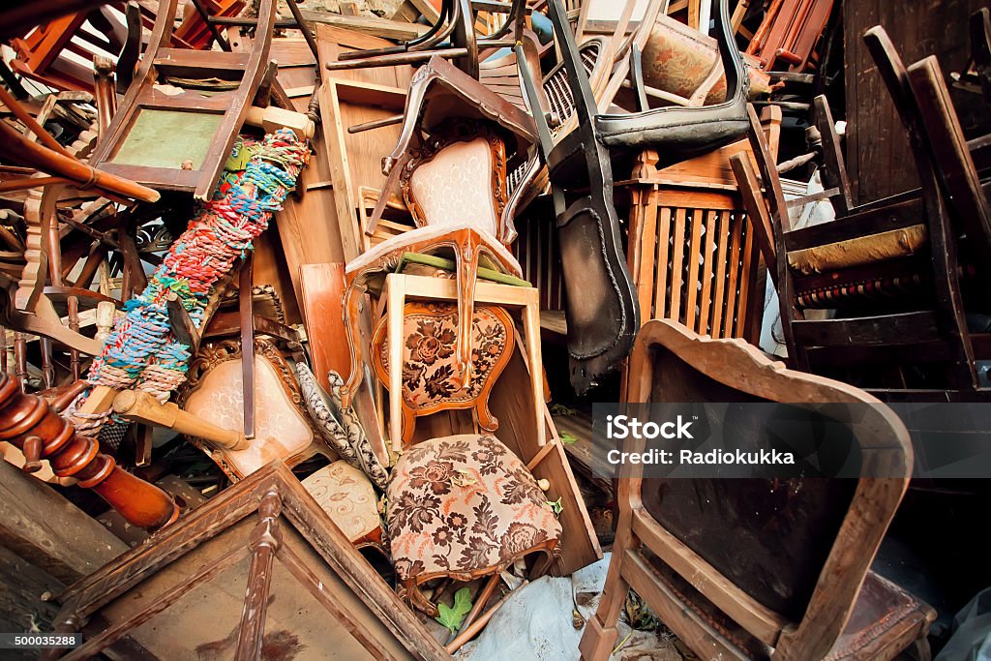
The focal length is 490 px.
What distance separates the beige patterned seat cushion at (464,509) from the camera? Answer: 132.1 centimeters
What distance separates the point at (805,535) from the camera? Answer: 81.0 centimeters
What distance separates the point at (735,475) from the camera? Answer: 90.2 centimeters
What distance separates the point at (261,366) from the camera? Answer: 169.7 centimeters
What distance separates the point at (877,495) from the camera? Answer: 70.4 centimeters
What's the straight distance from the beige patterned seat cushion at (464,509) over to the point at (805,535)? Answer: 79.7 centimeters
